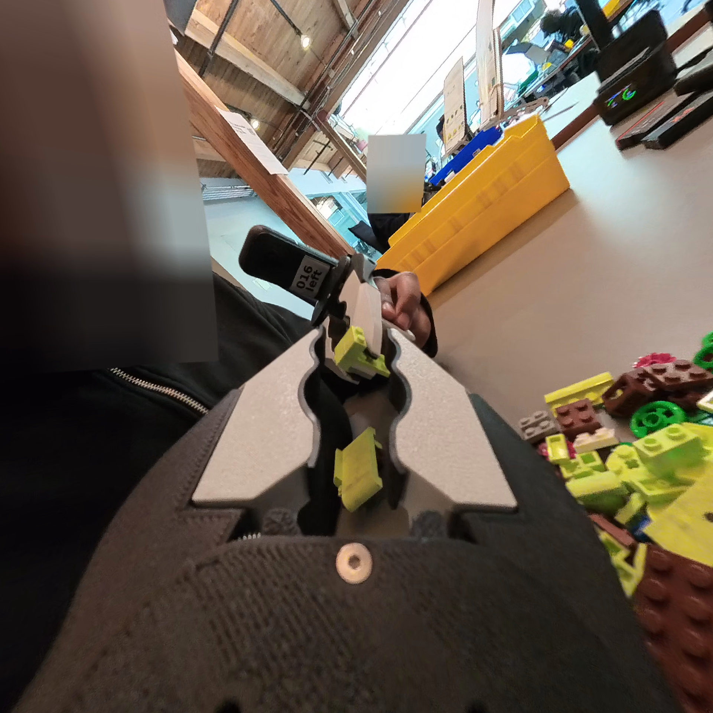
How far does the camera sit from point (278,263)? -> 10.7 inches
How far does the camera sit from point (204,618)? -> 1.7 inches
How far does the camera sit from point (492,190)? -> 16.0 inches
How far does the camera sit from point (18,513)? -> 6.1 inches
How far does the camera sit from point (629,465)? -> 4.7 inches
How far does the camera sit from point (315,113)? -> 190.7 inches
